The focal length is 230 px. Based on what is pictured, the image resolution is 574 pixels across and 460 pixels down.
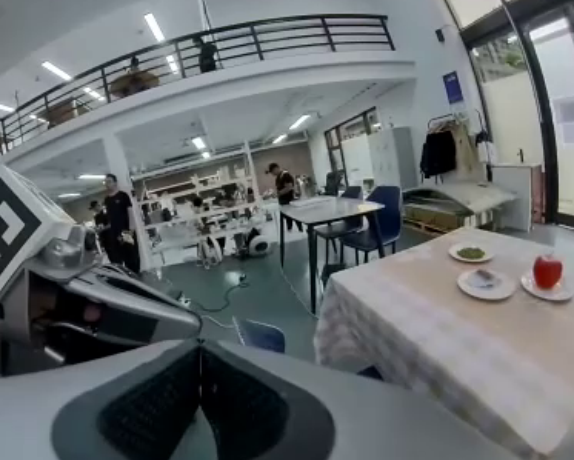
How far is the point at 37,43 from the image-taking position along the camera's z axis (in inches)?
76.60

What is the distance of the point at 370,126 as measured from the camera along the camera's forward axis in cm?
563.3

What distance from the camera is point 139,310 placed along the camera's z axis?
130 millimetres

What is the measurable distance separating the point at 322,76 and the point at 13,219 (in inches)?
163.16

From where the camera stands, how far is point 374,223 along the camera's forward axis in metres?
1.856

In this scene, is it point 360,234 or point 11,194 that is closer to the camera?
point 11,194

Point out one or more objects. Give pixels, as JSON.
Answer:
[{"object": "table", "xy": [487, 336]}]

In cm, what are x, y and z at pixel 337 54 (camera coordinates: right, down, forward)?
(97.4, -269.5, 330.1)

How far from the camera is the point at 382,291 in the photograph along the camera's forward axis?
651 mm

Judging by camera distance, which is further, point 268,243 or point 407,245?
point 268,243

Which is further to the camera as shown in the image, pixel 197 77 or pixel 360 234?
pixel 197 77

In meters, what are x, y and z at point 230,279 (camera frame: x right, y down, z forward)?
(-0.657, 0.596, 2.692)

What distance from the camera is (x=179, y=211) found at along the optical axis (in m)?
3.537

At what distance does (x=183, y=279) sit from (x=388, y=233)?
2.421 m

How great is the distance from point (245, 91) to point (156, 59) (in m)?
1.765

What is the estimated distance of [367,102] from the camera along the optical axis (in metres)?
5.260

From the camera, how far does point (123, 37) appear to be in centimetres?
330.1

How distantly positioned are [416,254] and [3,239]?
98.6cm
